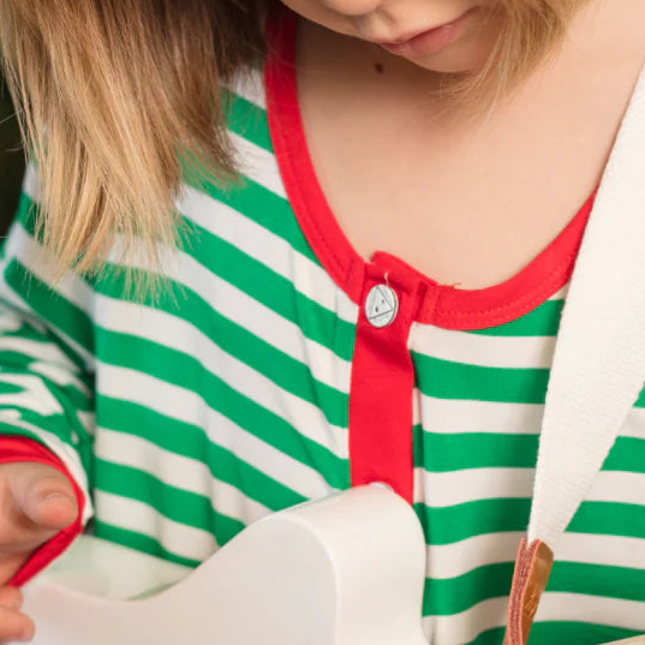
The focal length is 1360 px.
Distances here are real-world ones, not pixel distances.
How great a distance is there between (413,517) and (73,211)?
25cm

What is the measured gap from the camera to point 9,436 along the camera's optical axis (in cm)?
84

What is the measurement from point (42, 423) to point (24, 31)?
0.24 meters

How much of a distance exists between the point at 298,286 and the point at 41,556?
232 millimetres

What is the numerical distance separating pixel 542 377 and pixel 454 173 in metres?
0.12

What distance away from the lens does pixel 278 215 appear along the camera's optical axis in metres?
0.76

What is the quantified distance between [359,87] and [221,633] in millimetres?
311

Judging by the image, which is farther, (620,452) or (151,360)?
(151,360)

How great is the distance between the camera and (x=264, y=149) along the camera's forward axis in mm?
770

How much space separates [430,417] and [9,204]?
28.1 inches

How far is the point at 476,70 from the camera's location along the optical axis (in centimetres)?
67

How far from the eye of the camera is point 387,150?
2.44 feet

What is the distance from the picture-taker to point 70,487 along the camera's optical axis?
799 millimetres

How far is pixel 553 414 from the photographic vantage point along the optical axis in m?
0.67

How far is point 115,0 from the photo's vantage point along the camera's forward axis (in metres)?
0.71

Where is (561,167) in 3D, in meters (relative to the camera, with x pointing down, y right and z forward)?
(-0.08, 0.12, 0.70)

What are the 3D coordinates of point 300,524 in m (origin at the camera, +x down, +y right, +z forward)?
(0.10, -0.01, 0.70)

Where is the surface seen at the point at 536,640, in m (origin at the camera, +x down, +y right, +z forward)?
(0.17, 0.12, 0.75)

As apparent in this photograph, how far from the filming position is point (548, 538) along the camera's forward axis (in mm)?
687
